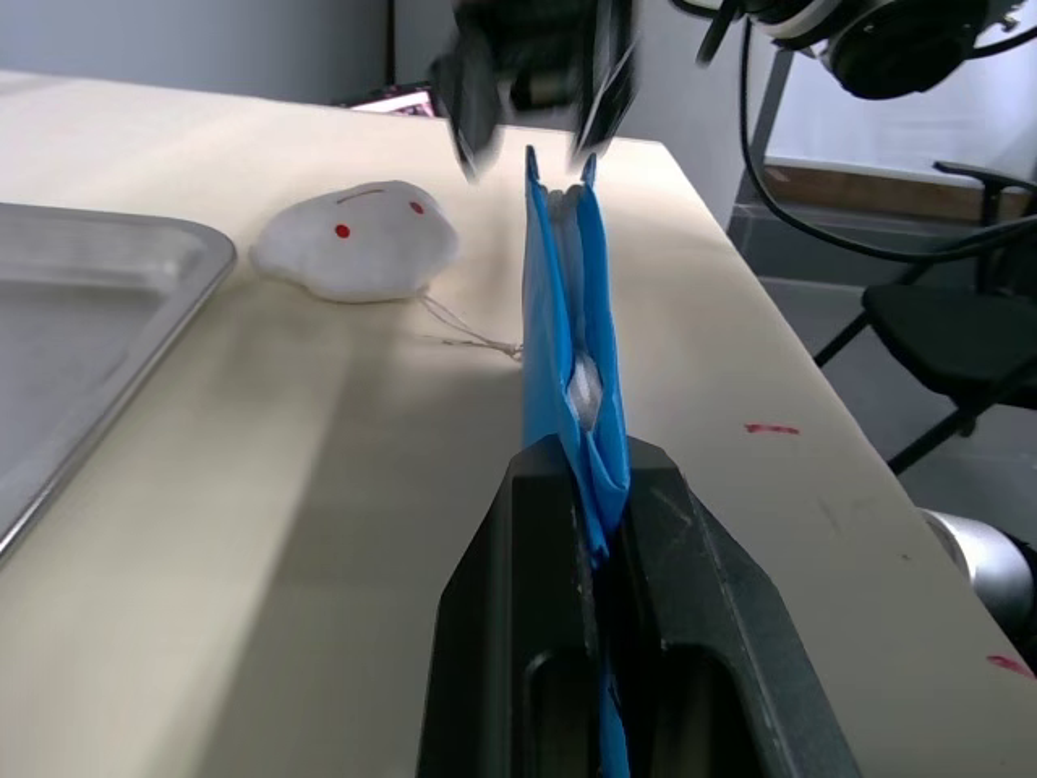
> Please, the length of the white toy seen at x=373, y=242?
around 0.09 m
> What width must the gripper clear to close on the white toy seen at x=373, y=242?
around 0.05 m
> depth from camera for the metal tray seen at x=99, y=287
around 0.29 m
